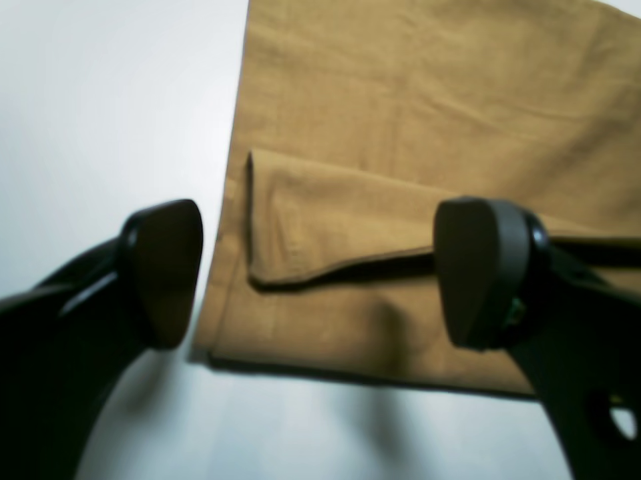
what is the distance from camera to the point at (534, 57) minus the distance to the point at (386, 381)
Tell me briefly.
Something like 5.7 cm.
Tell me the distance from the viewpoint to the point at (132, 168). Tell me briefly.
Around 15.7 cm.
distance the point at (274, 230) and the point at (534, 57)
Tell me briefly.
Around 18.6 cm.
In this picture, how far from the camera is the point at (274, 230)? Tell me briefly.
Around 14.6 cm.
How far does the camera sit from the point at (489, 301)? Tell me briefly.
Somewhere near 7.3 cm.
